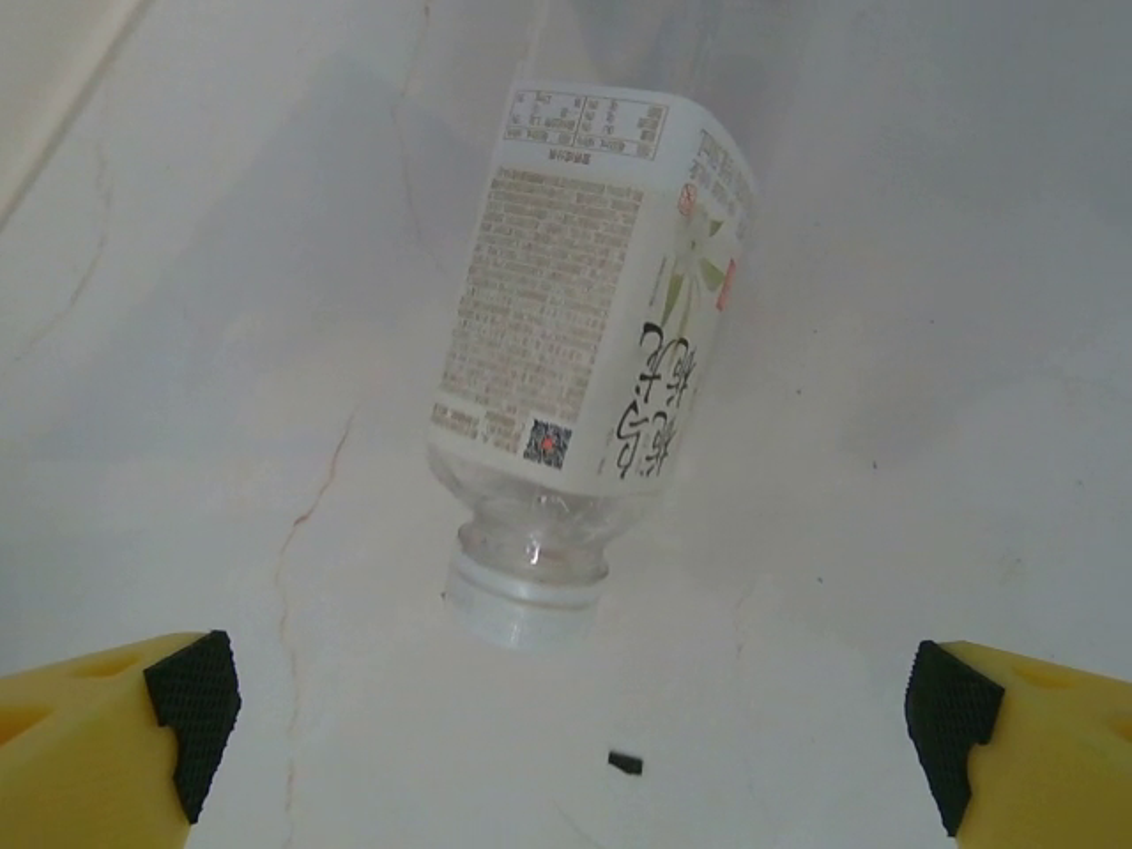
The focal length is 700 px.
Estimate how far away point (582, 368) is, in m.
0.14
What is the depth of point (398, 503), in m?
0.24
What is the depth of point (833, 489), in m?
0.18
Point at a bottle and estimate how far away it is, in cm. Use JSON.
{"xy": [619, 207], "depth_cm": 13.6}
